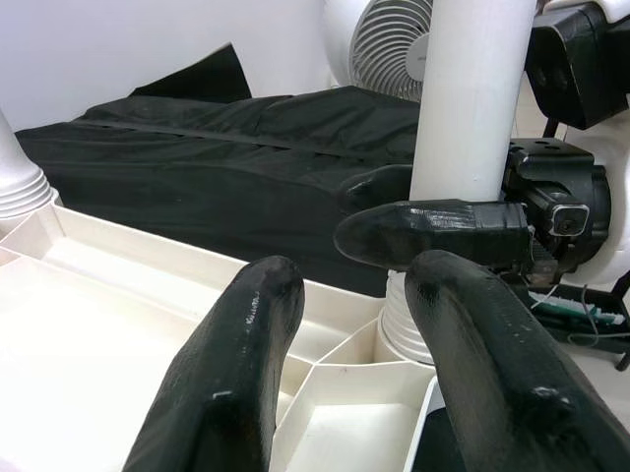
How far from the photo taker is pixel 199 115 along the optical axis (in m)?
0.532

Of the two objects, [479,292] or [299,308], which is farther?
[299,308]

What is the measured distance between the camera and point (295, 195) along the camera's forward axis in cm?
36.4

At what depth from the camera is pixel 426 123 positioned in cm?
17.2

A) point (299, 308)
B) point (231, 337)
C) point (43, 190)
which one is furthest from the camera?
point (43, 190)

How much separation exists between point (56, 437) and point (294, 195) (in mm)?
242

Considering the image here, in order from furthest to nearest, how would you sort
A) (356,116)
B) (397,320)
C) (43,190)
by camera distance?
(356,116)
(43,190)
(397,320)

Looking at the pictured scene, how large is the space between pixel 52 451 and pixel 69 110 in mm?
496

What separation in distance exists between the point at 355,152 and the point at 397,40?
0.868ft

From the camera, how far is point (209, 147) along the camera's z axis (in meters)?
0.456

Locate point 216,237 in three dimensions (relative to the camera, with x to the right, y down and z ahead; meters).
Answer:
(-0.079, 0.003, 0.314)

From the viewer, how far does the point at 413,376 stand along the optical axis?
20.5 centimetres

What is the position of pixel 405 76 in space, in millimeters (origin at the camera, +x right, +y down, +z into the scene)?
(143, -255, 641)

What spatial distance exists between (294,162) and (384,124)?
0.462ft

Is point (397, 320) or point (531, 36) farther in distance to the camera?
point (397, 320)

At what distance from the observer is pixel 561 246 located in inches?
6.29

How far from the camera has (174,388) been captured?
0.060 m

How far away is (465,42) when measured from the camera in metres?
0.149

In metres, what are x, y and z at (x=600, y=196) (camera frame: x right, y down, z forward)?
(0.114, -0.015, 0.158)

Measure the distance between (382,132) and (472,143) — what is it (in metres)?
0.332

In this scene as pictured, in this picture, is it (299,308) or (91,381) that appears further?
(91,381)

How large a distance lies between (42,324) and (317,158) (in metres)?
0.292

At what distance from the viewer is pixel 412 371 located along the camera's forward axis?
205 millimetres
